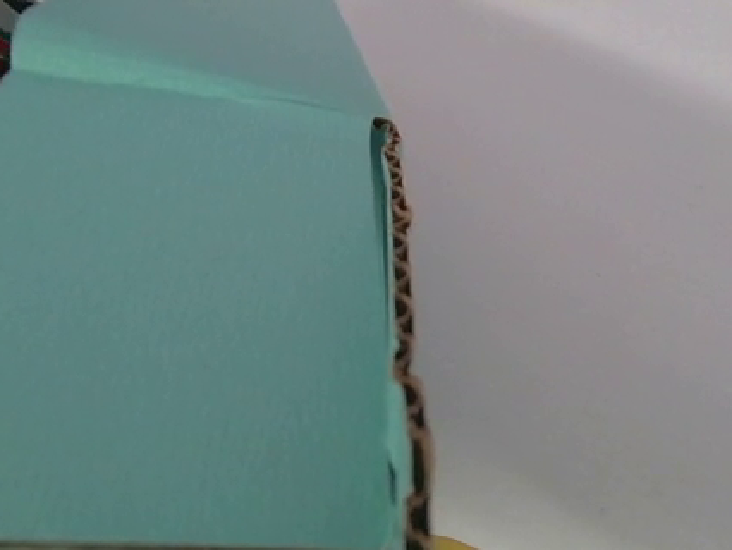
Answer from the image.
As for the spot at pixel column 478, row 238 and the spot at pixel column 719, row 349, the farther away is the spot at pixel column 478, row 238.
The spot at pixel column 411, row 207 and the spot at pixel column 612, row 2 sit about eleven centimetres from each other.
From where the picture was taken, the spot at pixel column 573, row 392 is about twenty-one centimetres away.
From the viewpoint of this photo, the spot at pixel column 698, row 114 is twenty-three centimetres away.
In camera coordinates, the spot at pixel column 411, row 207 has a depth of twenty-five centimetres.
